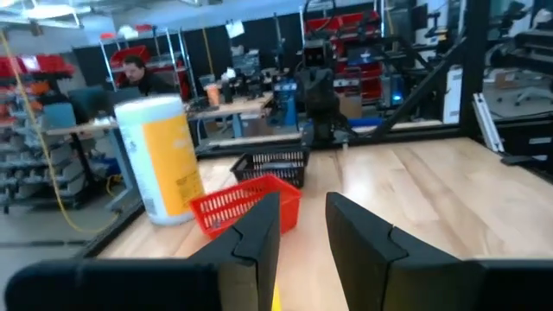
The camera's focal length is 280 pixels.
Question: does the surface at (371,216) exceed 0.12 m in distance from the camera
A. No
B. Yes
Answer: A

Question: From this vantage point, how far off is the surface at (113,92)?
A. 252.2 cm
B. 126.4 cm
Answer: A

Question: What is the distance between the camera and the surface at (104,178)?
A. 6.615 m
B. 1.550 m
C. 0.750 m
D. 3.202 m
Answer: D

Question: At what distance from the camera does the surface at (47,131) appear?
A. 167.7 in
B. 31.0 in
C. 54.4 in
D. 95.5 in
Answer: D

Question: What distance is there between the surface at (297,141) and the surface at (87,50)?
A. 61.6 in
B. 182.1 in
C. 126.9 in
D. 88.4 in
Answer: B

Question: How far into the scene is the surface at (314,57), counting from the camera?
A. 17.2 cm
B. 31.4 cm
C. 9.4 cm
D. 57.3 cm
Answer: D

